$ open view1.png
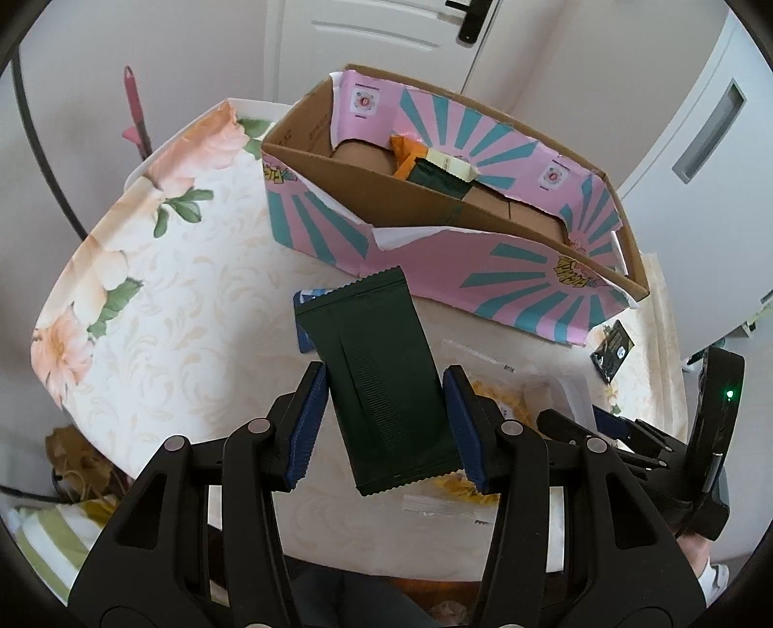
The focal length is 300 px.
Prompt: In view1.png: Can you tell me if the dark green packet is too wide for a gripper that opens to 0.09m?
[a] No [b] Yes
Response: a

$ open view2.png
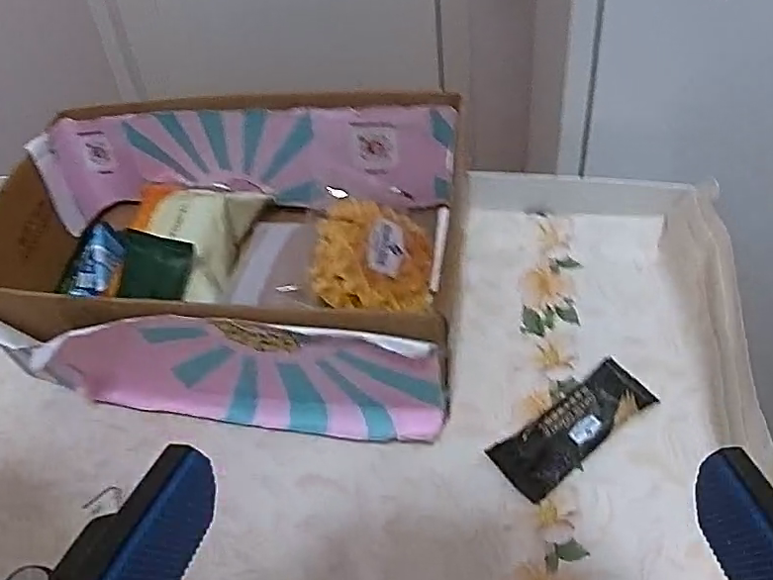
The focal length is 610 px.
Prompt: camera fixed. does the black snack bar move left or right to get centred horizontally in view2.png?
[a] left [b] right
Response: a

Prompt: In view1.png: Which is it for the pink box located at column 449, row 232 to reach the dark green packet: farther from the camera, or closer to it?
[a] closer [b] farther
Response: a

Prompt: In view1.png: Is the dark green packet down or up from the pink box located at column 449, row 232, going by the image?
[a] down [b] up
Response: a

